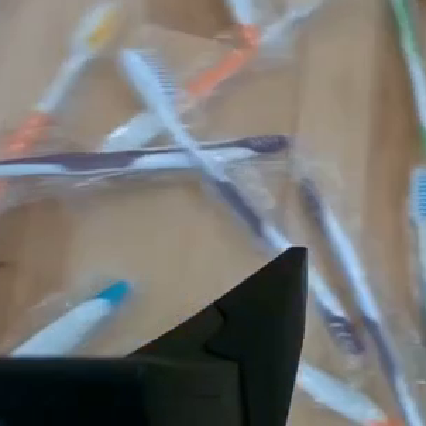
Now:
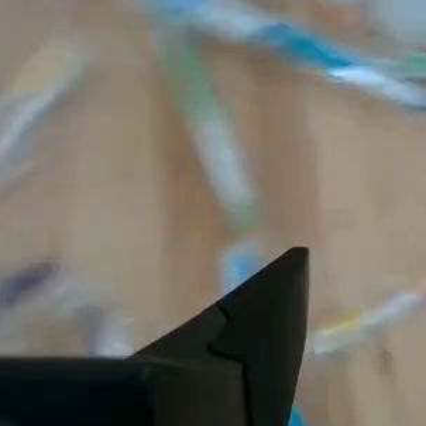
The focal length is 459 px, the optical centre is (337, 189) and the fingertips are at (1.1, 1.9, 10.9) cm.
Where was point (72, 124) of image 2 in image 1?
[319, 34]
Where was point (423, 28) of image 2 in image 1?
out of view
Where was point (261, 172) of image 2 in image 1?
out of view
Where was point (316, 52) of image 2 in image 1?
out of view
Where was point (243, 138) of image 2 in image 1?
out of view
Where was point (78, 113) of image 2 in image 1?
[324, 26]
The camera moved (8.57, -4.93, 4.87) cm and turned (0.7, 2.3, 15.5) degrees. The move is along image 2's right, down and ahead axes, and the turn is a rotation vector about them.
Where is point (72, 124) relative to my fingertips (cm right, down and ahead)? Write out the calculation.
Same point in image 1: (319, 34)
Lens distortion: small
Corrected for the turn = (319, 34) rotated by (-0.7, -2.3, -15.5) degrees = (261, 52)
Parallax in x = 261 - 72 = 189 px
Pixels from centre = 261 - 337 = -76 px
Depth = (focal length · move right - pixels from centre · move ahead) / parallax = (459 · 8.57 - (-76) · 4.87) / 189 = (3933.63 - (-370.12)) / 189 = 4303.75 / 189 = 22.8 cm
Right of the camera = (x - centre x) · depth / focal length = (72 - 337) · 22.8 / 459 = -13.2 cm
Down from the camera = (y - centre y) · depth / focal length = (124 - 189) · 22.8 / 459 = -3.2 cm
Offset = (right, down, depth) - fingertips = (-13.2, -3.2, 22.8) - (1.1, 1.9, 10.9) = (-14.3, -5.1, 11.9) cm
If I closed now, would that point be between the fingertips? no
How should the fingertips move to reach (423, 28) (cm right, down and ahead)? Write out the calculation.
Same point in image 1: out of view, so can't triangulate
Estimated depth ≈ 29.6 cm
Right of the camera = (x - centre x) · depth / focal length = (423 - 337) · 29.6 / 459 = 5.5 cm
Down from the camera = (y - centre y) · depth / focal length = (28 - 189) · 29.6 / 459 = -10.4 cm
Offset = (right, down, depth) - fingertips = (5.5, -10.4, 29.6) - (1.1, 1.9, 10.9) = (4.4, -12.3, 18.7) cm
If I closed now, would that point be between the fingertips? no
